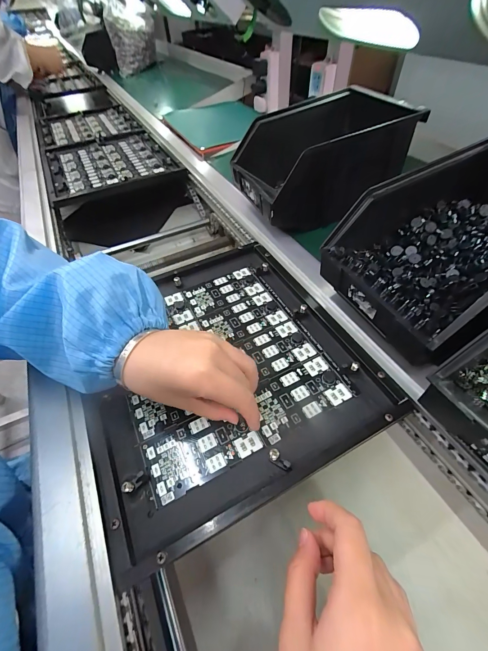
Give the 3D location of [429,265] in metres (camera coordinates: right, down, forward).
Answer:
(0.204, -0.066, 0.315)

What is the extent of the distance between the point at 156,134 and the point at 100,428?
802 mm

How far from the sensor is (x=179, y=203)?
68.5 cm

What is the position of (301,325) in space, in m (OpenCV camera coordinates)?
(0.067, 0.000, 0.337)

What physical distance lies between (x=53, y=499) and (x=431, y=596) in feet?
1.126

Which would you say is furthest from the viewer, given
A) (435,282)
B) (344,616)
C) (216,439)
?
(435,282)

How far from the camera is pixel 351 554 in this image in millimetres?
147

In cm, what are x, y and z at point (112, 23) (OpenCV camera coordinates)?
(-56.5, -129.5, 122.9)

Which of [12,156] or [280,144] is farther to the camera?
[12,156]

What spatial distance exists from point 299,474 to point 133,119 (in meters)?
1.062

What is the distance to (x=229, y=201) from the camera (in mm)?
536

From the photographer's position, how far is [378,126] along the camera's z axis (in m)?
0.360

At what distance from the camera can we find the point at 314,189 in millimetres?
392

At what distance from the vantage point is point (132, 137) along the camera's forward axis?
30.50 inches

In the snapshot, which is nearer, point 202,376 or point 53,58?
point 202,376

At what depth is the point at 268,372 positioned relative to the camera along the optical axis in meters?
0.298

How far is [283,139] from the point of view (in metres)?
0.421

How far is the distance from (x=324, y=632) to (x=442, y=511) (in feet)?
0.840

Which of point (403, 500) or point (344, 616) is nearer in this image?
point (344, 616)

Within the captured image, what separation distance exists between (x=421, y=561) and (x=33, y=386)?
41.8 cm

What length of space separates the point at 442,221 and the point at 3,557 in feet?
1.625

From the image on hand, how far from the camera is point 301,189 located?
0.385 m

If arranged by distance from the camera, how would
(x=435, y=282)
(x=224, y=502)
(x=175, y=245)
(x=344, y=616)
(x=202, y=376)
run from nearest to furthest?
(x=344, y=616), (x=202, y=376), (x=224, y=502), (x=435, y=282), (x=175, y=245)
